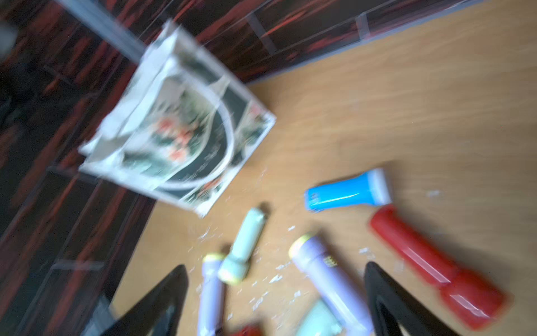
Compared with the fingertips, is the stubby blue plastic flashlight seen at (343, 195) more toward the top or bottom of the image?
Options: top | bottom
top
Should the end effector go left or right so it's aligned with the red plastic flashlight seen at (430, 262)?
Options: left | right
right
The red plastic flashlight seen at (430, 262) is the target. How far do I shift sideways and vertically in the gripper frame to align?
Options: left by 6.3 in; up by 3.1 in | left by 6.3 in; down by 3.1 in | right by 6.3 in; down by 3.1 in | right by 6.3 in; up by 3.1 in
right by 6.3 in; down by 3.1 in
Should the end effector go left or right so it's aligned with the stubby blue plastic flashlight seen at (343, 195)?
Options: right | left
right
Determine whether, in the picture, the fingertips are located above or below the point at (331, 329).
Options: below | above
above
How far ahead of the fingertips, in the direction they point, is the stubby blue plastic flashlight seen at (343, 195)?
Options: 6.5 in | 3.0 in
6.5 in
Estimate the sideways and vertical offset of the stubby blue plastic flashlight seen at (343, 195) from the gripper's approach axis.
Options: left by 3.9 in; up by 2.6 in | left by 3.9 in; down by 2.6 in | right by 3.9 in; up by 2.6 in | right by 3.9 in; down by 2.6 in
right by 3.9 in; down by 2.6 in
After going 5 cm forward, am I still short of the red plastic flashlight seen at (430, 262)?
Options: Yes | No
Yes
